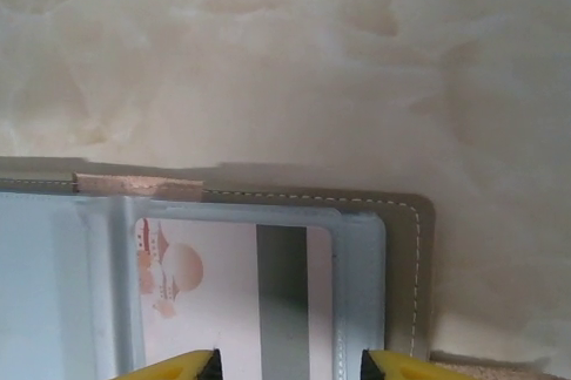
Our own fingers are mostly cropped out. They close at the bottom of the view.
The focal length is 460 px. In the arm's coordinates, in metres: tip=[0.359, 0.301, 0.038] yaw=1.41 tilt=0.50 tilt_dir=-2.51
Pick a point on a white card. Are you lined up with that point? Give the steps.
White card: at (208, 323)
Where the gripper would land: (317, 340)
Offset right in the image: about -0.030 m
Offset up in the image: about 0.001 m
Image right, in the arm's axes = (cos(yaw), sin(yaw)) = (cos(1.41), sin(1.41)) = (0.160, 0.987)
Image up, in the arm's axes = (-sin(yaw), cos(yaw)) = (-0.987, 0.160)
Move = offset right * image right + offset up * image up = -0.030 * (0.160, 0.987) + 0.001 * (-0.987, 0.160) = (-0.006, -0.029) m
Target = tip + move = (0.359, 0.301) + (-0.006, -0.029) = (0.353, 0.272) m
Distance to move = sqrt((-0.006)^2 + (-0.029)^2) = 0.030 m
Lined up (within 0.02 m)? 0.030 >= 0.02, so no
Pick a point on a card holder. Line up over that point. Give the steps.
Card holder: at (409, 265)
Where the gripper would land: (317, 340)
Offset right in the image: about 0.019 m
Offset up in the image: about 0.018 m
Image right, in the arm's axes = (cos(yaw), sin(yaw)) = (cos(1.41), sin(1.41)) = (0.160, 0.987)
Image up, in the arm's axes = (-sin(yaw), cos(yaw)) = (-0.987, 0.160)
Move = offset right * image right + offset up * image up = 0.019 * (0.160, 0.987) + 0.018 * (-0.987, 0.160) = (-0.015, 0.022) m
Target = tip + move = (0.359, 0.301) + (-0.015, 0.022) = (0.344, 0.323) m
Distance to move = sqrt((-0.015)^2 + 0.022^2) = 0.027 m
Lined up already (within 0.02 m)? 0.027 >= 0.02, so no
